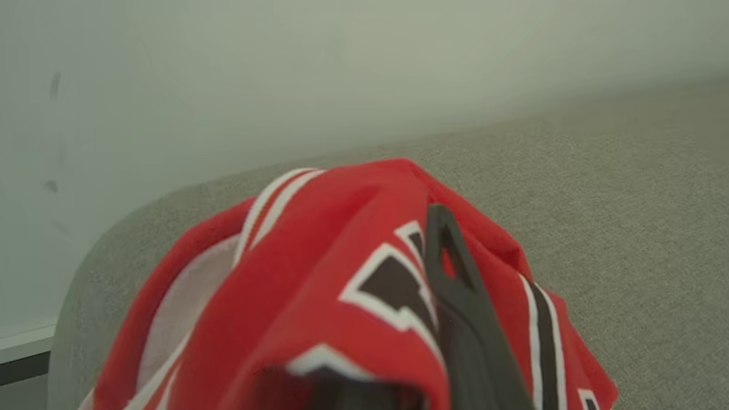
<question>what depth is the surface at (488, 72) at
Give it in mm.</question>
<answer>457</answer>
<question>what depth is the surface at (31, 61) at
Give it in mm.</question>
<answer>356</answer>
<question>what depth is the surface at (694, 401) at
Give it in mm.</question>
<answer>157</answer>
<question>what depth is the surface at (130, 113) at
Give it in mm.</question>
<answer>399</answer>
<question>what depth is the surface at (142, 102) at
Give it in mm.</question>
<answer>396</answer>
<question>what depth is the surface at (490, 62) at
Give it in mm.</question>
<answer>450</answer>
